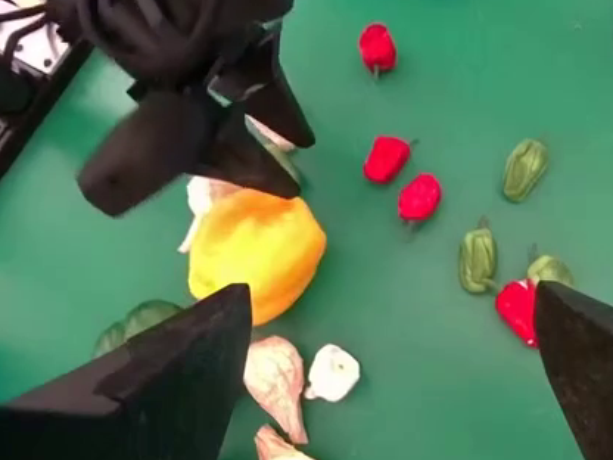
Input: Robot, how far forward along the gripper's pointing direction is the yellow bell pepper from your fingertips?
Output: 17.6 cm
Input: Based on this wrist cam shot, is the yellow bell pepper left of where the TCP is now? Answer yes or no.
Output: Yes
